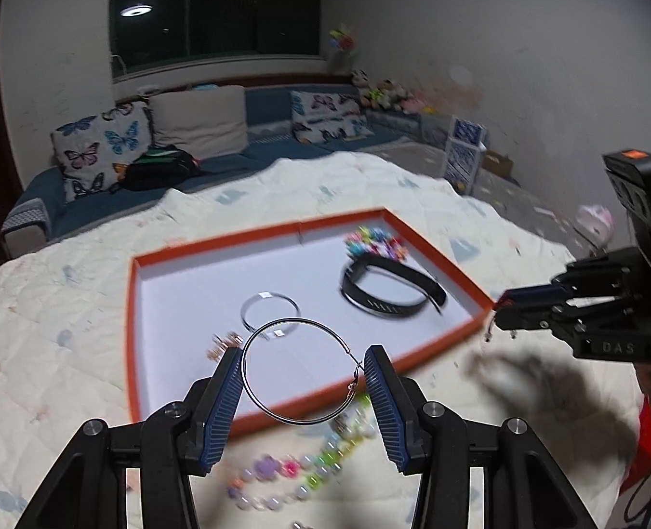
Q1. Can you tell how far the surface at (165, 377) is from the camera? Use centimeters. Answer in JSON.
A1. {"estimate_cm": 18.8}

Q2. What depth does the camera see the surface at (442, 343) at? Use centimeters. Answer in JSON.
A2. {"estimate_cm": 21.5}

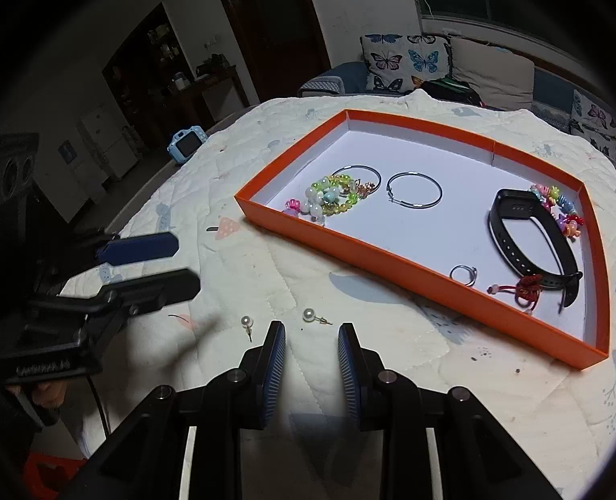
Q3. Can you tell how far the surface at (383, 207) is from the camera? Use centimeters. Answer in JSON.
A3. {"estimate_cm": 19.1}

Q4. What depth does the camera see the surface at (473, 290) at? Use centimeters. Answer in JSON.
A4. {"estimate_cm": 10.1}

